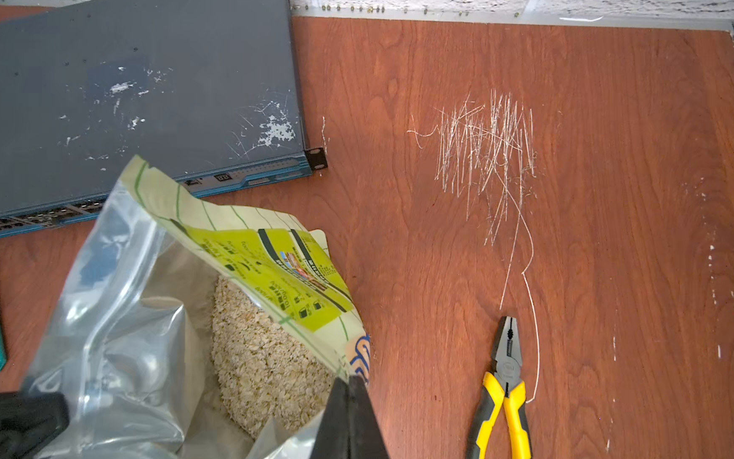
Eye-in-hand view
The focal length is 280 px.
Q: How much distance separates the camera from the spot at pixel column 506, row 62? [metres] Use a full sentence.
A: The range from the camera to the spot at pixel column 506, row 62 is 0.393 m.
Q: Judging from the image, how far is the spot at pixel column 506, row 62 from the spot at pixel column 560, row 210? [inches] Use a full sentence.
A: As the crow flies, the spot at pixel column 506, row 62 to the spot at pixel column 560, row 210 is 7.9 in.
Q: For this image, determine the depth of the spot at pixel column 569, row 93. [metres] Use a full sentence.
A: The camera sees the spot at pixel column 569, row 93 at a depth of 0.377 m.
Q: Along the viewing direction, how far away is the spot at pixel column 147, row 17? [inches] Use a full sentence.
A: The spot at pixel column 147, row 17 sits 14.5 in from the camera.
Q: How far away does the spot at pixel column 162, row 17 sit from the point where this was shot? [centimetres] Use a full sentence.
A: Looking through the camera, the spot at pixel column 162, row 17 is about 36.8 cm away.
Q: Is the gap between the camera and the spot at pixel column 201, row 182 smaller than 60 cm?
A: yes
